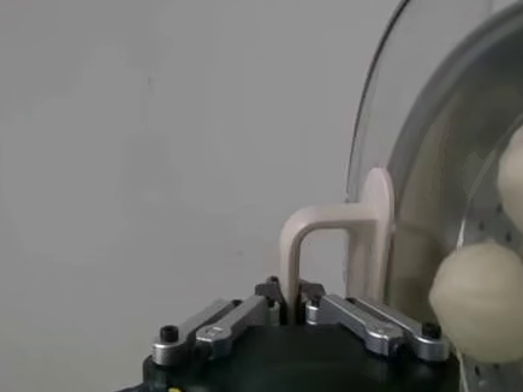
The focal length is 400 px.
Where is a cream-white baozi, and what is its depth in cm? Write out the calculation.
Position in the image: (483, 301)
Edge pixels: (471, 245), (497, 362)
Size in pixels = √((497 - 471)² + (362 - 245)²) = 120 px
Actual size ≈ 7.3 cm
Depth = focal length · actual size / size in pixels = 400 · 7.3 / 120 = 24.3 cm
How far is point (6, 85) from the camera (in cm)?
50.7
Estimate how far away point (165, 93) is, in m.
0.523
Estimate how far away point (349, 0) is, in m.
0.525
